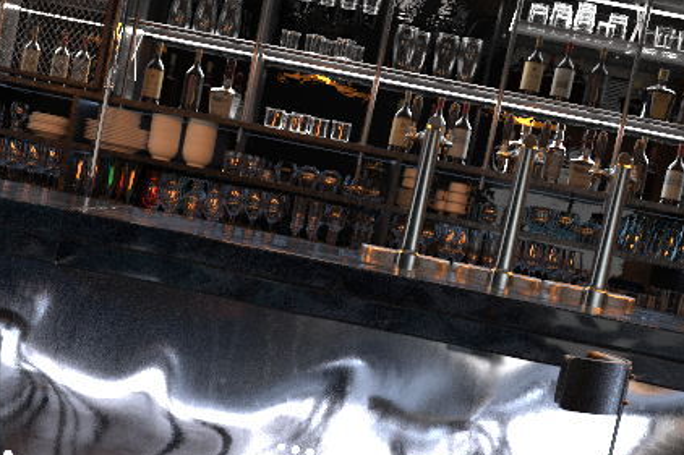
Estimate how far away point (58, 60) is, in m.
6.758
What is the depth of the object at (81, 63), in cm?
677.1
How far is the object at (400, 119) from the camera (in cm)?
670.9
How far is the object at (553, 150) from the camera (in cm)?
667.7
